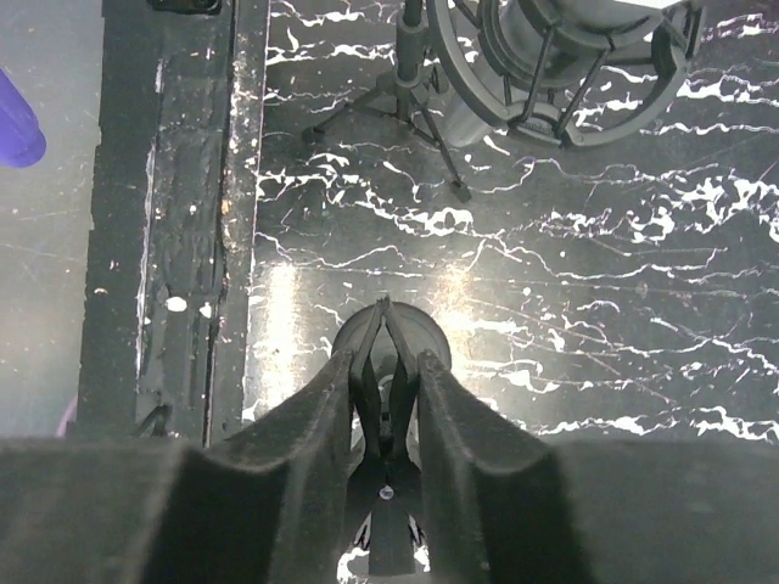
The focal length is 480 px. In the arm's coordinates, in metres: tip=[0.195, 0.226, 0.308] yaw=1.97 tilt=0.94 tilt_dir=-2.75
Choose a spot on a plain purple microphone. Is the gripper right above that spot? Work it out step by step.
Plain purple microphone: pixel (22, 142)
Spot straight below the gripper: (384, 342)
Error right in the picture ≈ -0.160 m
Error up in the picture ≈ 0.090 m
Picture right, in the arm's axes = (cos(yaw), sin(yaw)) = (cos(1.97), sin(1.97)) = (-0.389, 0.921)
Picture up, in the arm's axes = (-sin(yaw), cos(yaw)) = (-0.921, -0.389)
Move = error right × picture right + error up × picture up = -0.160 × (-0.389, 0.921) + 0.090 × (-0.921, -0.389) = (-0.021, -0.182) m
Target = tip + move = (0.195, 0.226) + (-0.021, -0.182) = (0.174, 0.044) m
Distance to move = √((-0.021)² + (-0.182)²) = 0.183 m
Lined up (within 0.02 m)? 0.183 ≥ 0.02, so no
